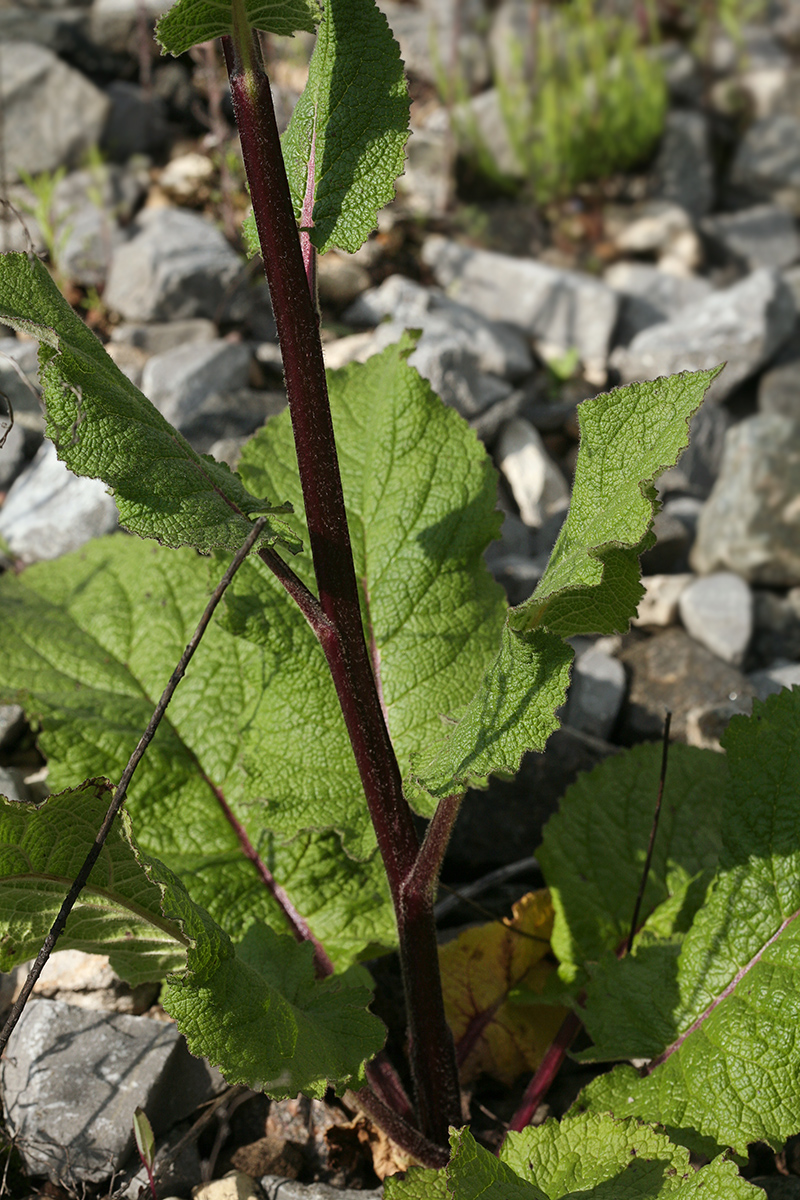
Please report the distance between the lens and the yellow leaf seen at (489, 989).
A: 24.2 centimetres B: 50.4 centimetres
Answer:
B
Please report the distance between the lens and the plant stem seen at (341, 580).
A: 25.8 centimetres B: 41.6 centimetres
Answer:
B
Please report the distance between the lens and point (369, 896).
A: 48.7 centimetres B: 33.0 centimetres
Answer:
A
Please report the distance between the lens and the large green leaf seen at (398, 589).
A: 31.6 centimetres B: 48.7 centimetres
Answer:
B
